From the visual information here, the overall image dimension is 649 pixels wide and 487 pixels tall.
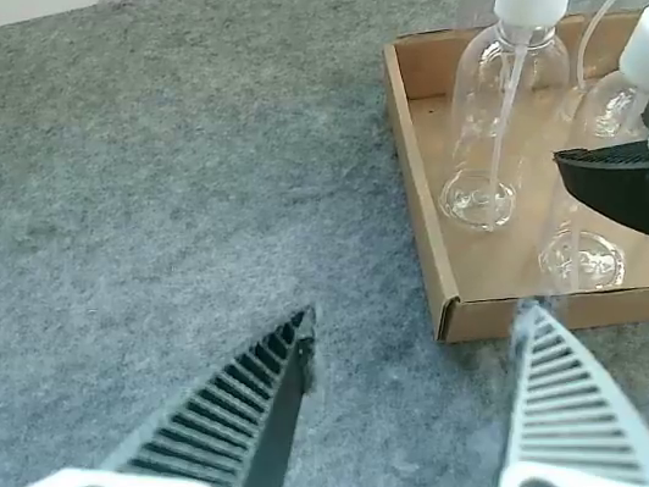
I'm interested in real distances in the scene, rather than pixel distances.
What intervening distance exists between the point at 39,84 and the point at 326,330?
0.250m

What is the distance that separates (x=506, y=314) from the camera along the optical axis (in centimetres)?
21.3

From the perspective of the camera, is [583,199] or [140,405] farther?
[140,405]

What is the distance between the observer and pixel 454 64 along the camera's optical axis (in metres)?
0.296

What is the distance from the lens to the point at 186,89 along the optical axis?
33.6 cm

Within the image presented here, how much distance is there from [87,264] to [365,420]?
15.4 cm

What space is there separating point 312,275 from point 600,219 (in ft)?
0.451

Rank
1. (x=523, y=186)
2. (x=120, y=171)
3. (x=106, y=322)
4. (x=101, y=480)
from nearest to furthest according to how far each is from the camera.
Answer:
(x=101, y=480) < (x=106, y=322) < (x=523, y=186) < (x=120, y=171)

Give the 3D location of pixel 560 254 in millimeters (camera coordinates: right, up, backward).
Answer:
(107, -5, -248)

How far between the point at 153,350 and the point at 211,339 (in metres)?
0.026

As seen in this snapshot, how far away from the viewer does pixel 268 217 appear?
27.8cm

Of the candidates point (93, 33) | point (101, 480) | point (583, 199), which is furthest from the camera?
point (93, 33)

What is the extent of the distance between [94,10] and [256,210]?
0.222 m

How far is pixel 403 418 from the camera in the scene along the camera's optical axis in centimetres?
21.9

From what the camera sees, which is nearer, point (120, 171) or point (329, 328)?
point (329, 328)

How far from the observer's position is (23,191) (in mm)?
301

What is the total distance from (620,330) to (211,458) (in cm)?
20.1

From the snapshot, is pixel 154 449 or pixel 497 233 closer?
pixel 154 449

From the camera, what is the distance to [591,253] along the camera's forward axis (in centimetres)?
24.8

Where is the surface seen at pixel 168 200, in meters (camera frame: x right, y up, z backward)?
(-0.081, 0.022, -0.289)

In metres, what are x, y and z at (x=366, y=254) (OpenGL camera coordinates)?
(0.020, -0.005, -0.262)

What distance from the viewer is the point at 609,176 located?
15.5 centimetres

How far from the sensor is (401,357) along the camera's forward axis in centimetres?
23.2
